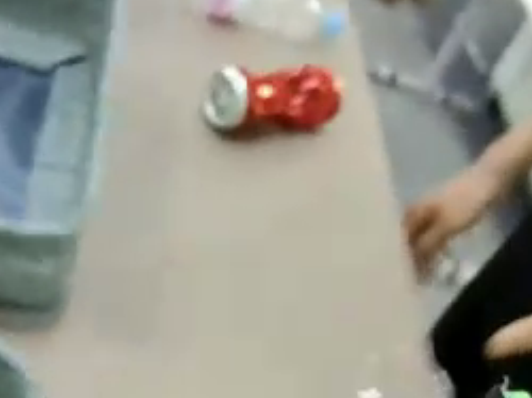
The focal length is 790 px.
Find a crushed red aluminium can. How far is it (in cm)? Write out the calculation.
Location: (298, 98)
Edges: (272, 73), (272, 128)
Size in the image = 128 - 73 = 55 px
Physical size ≈ 4.9 cm
Depth = focal length * physical size / size in the image = 790 * 4.9 / 55 = 70.4 cm
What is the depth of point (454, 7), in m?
3.304
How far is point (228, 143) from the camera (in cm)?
65.8
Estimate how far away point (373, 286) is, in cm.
59.9
